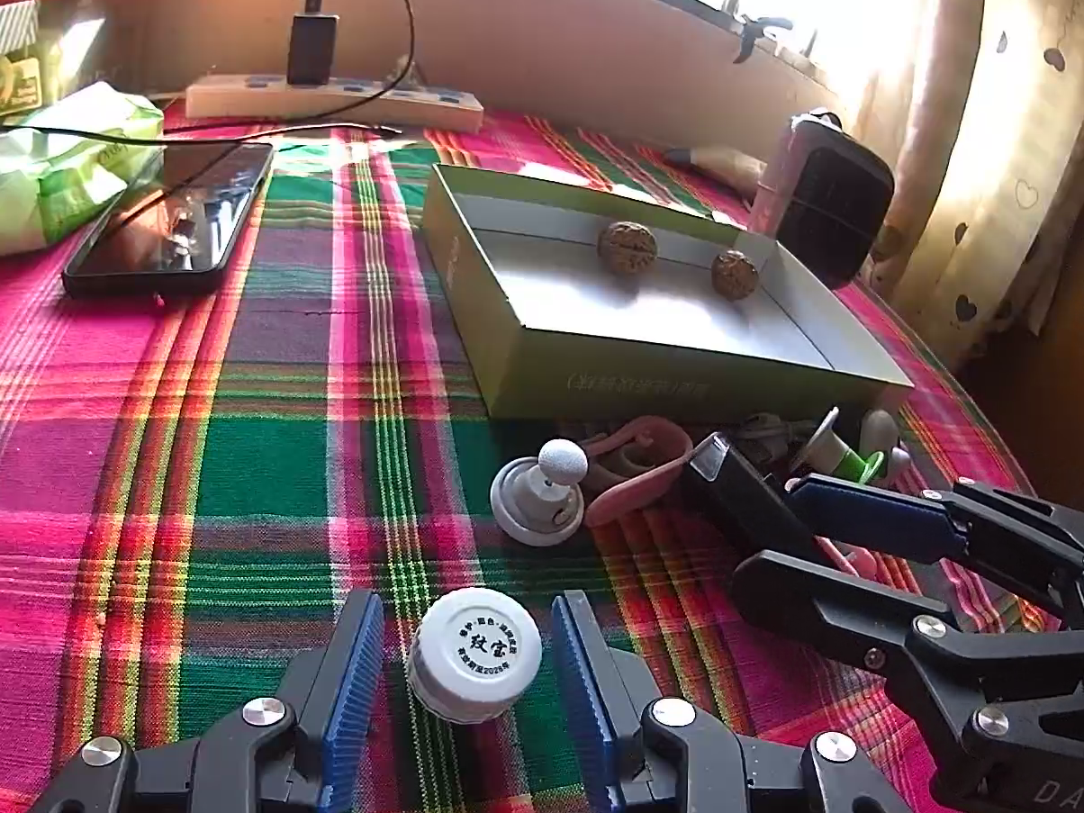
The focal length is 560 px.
(1) In a depth map where nearer surfaces are rendered brighter, which of the power strip or the phone would appear brighter?
Solution: The phone.
(2) When painting this scene from back to front, would the phone be painted before the white knob toy?
Solution: Yes.
(3) Leave the rightmost of the two items and take the other. Which one gets taken, the tissue pack or the power strip?
Solution: The tissue pack.
(4) Suppose the white knob toy were placed in the power strip's spot. Would it appear larger in the camera image than it does now?
Solution: No.
(5) Which direction, left or right, should a viewer glance to move from the tissue pack over to the power strip in this picture?
Solution: Right.
(6) If a hook dragged the phone horizontally until it reached the nearer side edge of the picture, would it move left or right?
Solution: Left.
